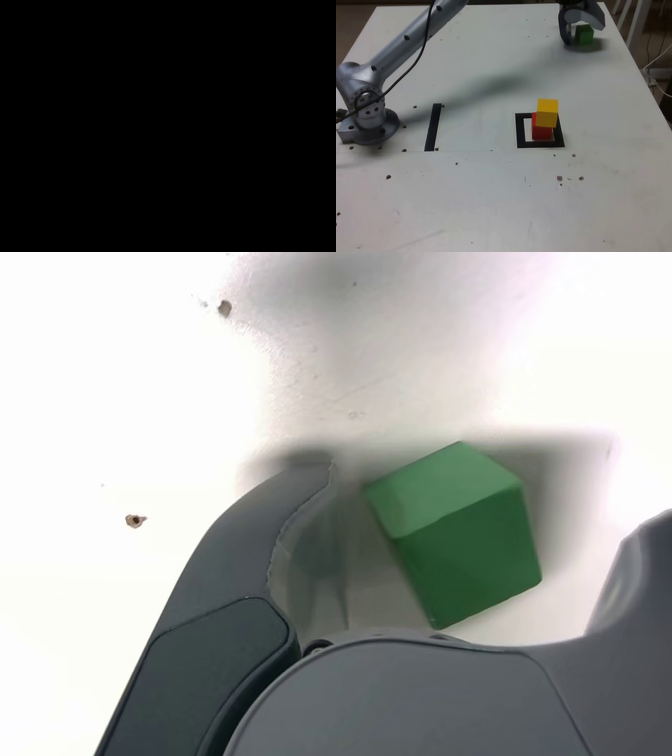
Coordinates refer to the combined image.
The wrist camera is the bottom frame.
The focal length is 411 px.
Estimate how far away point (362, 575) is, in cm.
15.9
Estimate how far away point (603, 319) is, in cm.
13.2
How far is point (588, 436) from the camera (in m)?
0.150
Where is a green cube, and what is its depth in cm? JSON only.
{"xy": [458, 530], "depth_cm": 11.5}
